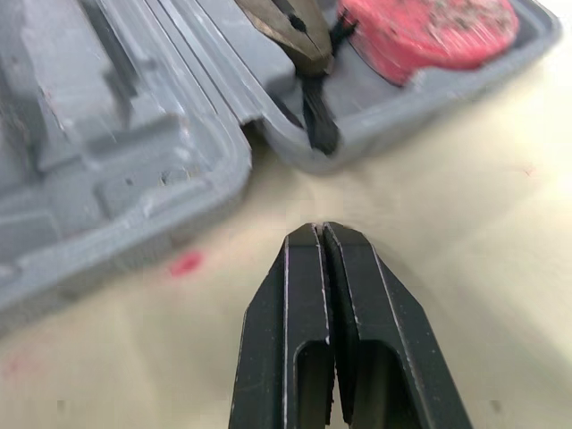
distance from the surface at x=231, y=251 to the surface at x=558, y=304 is roughly 9 centimetres
The estimated distance from the surface at x=343, y=239 to the surface at x=90, y=320 is 6 centimetres.
In the depth comparison of the surface at x=416, y=337 and the surface at x=90, y=320, the closer one is the surface at x=416, y=337.
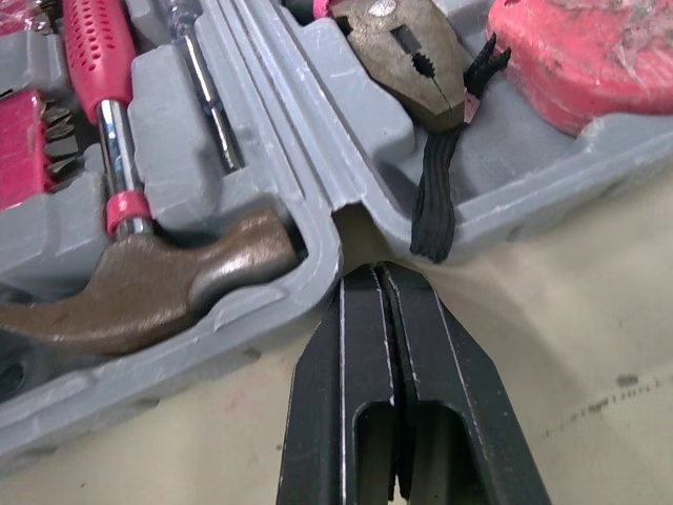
distance from the surface at x=460, y=62 to the surface at x=546, y=358 is roughly 7 centimetres
The estimated distance from the surface at x=412, y=143 to the surface at x=631, y=381 is 7 centimetres.
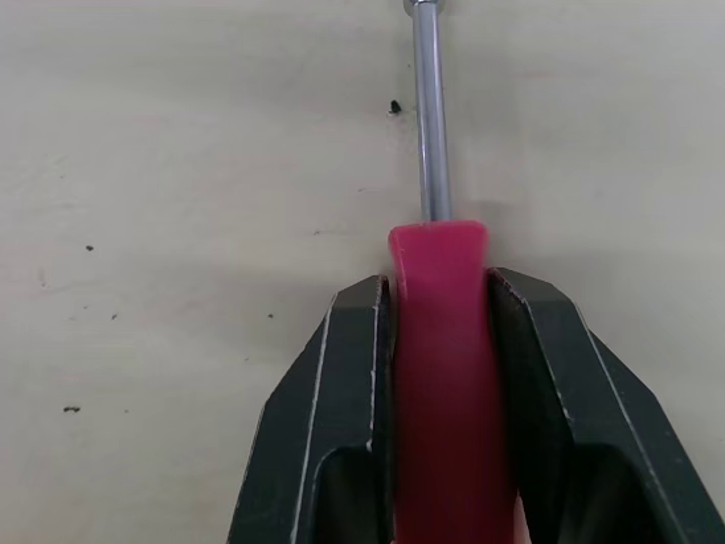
distance from the surface at x=228, y=119 to the surface at x=717, y=265 is roughly 10 centimetres
The estimated distance from the surface at x=425, y=352 to the surface at x=224, y=185 is 5 centimetres.
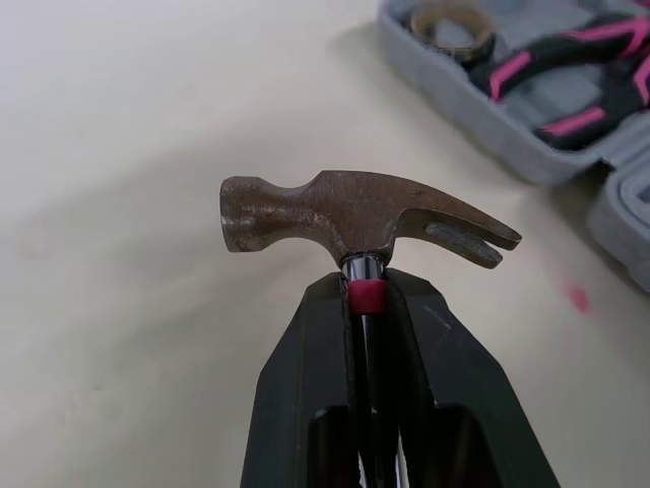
distance from the surface at x=570, y=174 to the surface at x=151, y=287 is roughly 16 centimetres
The estimated distance from the surface at x=599, y=72 to the surface at x=126, y=313 is 22 centimetres.
